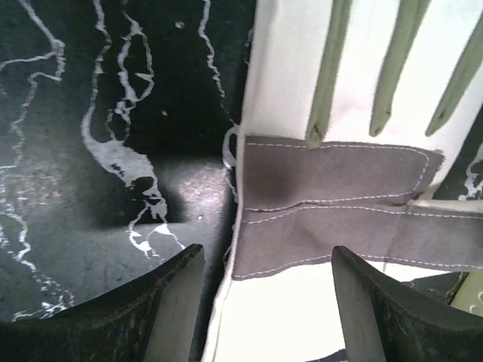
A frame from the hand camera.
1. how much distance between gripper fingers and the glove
approximately 3.2 inches
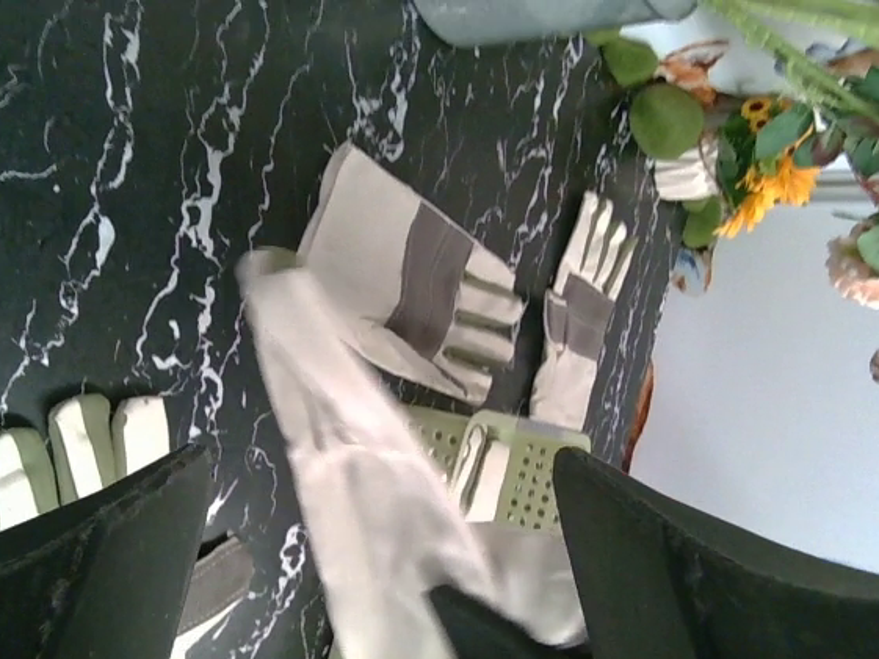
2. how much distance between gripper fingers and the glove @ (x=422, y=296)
approximately 14.0 inches
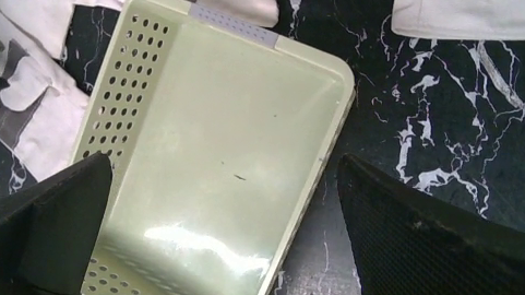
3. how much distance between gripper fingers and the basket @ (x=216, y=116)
approximately 10.7 inches
